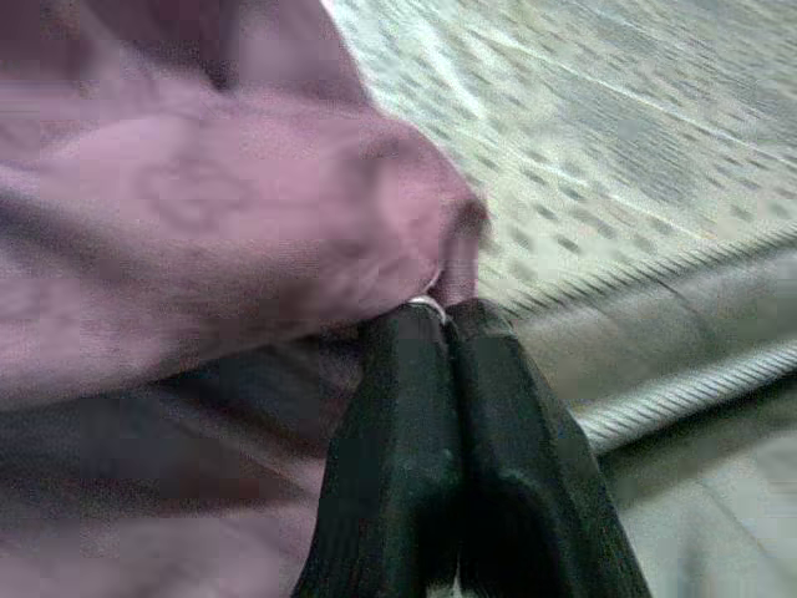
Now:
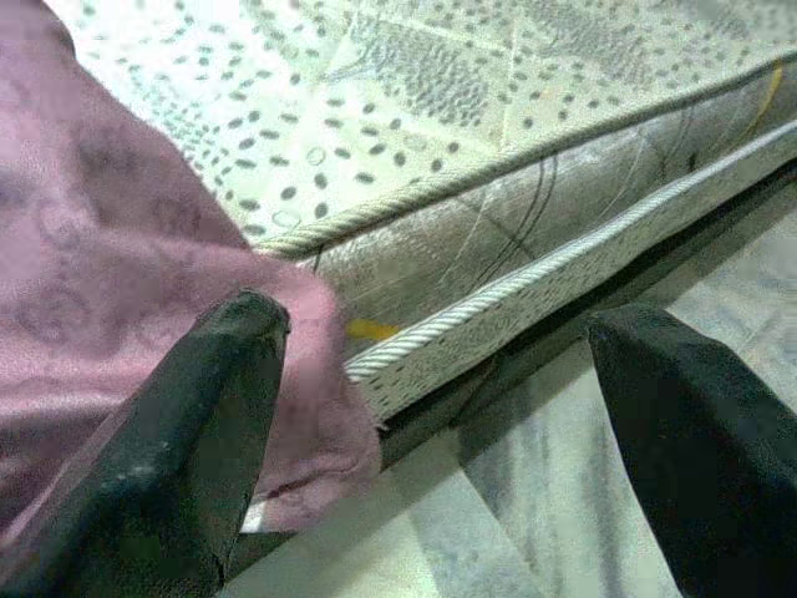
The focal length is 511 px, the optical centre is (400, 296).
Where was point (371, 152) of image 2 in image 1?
[573, 215]
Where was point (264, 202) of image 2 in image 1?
hidden
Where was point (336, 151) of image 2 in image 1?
[537, 207]
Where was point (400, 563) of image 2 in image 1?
out of view
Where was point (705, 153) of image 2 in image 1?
out of view
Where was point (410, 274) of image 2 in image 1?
[599, 362]
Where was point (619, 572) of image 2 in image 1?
out of view
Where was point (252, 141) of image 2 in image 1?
hidden
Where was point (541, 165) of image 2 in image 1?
[756, 262]
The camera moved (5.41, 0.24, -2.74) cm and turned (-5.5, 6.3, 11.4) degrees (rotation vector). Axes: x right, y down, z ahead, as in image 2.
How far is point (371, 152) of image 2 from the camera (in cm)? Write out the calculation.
Same point in image 1: (573, 215)
Lens distortion: small
Corrected for the turn = (573, 215) rotated by (5.5, -6.3, -11.4) degrees = (492, 140)
Disparity in x = 492 − 371 = 121 px
Pixels from centre = 492 − 400 = 92 px
Depth = (focal length × move right − pixels from centre × move ahead) / disparity = (511 × 5.41 − 92 × (-2.74)) / 121 = (2764.51 − (-252.08)) / 121 = 3016.59 / 121 = 24.9 cm
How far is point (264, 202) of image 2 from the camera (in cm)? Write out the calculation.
Same point in image 1: hidden, so can't triangulate
Depth ≈ 21.5 cm
